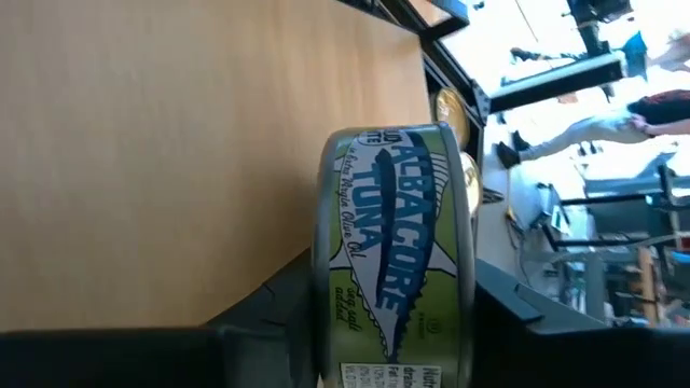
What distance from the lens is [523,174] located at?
252.2cm

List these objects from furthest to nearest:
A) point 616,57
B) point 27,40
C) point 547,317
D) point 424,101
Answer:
point 616,57 → point 424,101 → point 27,40 → point 547,317

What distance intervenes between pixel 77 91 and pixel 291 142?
0.068 m

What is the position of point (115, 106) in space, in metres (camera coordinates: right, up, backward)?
(-0.066, 0.025, -0.096)

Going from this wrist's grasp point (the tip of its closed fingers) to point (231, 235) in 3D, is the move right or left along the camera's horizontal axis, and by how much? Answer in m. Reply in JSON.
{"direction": "left", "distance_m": 0.050}

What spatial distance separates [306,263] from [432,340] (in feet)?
0.109

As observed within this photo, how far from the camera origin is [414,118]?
0.660 ft

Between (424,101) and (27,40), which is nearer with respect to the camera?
(27,40)

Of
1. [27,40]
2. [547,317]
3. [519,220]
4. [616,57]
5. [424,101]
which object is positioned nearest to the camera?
[547,317]

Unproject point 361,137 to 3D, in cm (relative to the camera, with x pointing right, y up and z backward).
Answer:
(0.3, 1.5, -9.0)

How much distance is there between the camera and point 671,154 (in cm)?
256.2

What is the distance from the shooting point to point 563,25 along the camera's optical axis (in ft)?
7.394

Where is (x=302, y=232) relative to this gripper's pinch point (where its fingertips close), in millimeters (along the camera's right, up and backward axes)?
(-30, 4, -27)

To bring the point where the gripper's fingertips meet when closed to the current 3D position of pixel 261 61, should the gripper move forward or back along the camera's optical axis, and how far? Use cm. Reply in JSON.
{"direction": "forward", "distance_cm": 2.3}

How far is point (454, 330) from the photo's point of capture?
7.2 cm

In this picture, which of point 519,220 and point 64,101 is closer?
point 64,101

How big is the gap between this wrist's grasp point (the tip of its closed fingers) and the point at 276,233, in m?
0.043

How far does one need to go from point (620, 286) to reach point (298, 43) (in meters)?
2.669

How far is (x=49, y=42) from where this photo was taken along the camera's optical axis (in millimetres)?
88

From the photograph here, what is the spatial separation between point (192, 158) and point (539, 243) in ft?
9.273

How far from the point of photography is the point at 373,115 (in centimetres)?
17.5

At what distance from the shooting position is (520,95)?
233.8 cm

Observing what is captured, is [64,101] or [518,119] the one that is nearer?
[64,101]

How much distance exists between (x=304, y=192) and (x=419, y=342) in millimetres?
81

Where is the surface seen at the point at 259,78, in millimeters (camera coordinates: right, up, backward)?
(-35, 44, -130)

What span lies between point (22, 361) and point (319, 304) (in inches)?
1.91

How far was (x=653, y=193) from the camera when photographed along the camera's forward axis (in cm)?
228.2
